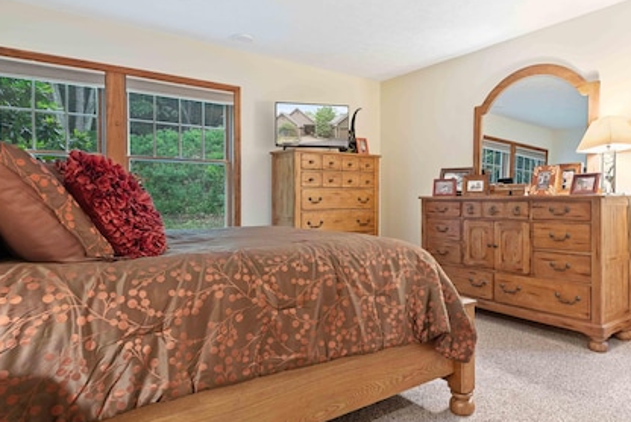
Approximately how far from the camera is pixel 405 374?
1.72m

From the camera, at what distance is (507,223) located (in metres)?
2.99

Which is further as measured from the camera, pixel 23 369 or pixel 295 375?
pixel 295 375

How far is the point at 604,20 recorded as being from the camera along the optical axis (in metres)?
2.89

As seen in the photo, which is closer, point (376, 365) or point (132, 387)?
point (132, 387)

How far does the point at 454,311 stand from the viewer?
1767mm

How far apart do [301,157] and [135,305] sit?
3051 mm

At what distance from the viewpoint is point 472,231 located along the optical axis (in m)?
3.27

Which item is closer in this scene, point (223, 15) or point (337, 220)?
point (223, 15)

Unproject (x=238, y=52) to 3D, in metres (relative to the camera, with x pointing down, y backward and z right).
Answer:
(-1.57, -4.32, -0.72)

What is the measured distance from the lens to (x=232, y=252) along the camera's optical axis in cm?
146

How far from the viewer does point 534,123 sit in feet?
11.1

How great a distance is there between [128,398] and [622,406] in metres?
2.02

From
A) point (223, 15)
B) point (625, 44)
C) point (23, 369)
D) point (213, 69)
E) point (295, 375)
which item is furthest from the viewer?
point (213, 69)

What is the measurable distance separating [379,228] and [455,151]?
1.44 meters

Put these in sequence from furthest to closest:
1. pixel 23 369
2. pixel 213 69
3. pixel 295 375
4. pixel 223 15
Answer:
pixel 213 69
pixel 223 15
pixel 295 375
pixel 23 369

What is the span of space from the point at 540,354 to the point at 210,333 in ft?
6.97

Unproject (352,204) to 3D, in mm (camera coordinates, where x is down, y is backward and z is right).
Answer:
(-73, -4461, 419)

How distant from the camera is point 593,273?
248 centimetres

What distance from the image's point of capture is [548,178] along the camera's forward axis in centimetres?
305

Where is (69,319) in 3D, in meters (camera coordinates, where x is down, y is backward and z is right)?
(0.27, -1.16, -0.60)

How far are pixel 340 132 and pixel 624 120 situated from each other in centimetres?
264

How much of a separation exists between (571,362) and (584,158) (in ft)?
5.14
